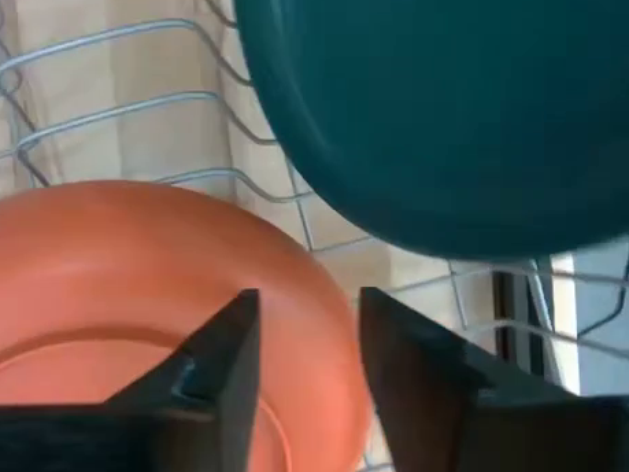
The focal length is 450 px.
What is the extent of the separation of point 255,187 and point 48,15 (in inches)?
5.28

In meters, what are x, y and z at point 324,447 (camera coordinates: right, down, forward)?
(0.003, 0.071, 0.150)

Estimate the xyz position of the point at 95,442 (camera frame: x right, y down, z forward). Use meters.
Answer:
(-0.017, 0.016, 0.033)

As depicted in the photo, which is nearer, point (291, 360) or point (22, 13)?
point (291, 360)

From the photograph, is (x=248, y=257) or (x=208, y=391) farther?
(x=248, y=257)

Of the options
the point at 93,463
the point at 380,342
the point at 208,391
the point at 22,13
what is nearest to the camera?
the point at 93,463

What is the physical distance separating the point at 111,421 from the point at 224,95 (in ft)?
0.681

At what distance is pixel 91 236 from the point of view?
0.135m

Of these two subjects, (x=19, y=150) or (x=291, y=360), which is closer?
(x=291, y=360)

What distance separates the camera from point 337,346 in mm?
149

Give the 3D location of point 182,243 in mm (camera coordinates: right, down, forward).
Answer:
(-42, 2, 138)

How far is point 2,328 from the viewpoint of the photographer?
13.5 cm

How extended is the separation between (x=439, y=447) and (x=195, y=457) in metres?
0.037

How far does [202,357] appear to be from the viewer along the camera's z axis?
0.069 m

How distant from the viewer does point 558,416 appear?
4.6 centimetres

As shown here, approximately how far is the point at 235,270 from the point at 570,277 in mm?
179

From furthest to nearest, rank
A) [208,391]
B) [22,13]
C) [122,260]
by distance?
1. [22,13]
2. [122,260]
3. [208,391]

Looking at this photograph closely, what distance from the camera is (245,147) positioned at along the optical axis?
8.74 inches

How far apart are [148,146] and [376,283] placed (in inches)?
5.24

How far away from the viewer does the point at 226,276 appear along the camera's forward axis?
13.9cm

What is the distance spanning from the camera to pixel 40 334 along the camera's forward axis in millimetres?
135

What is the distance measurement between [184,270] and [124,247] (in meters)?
0.020

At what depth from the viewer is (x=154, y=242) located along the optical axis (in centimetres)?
13.7
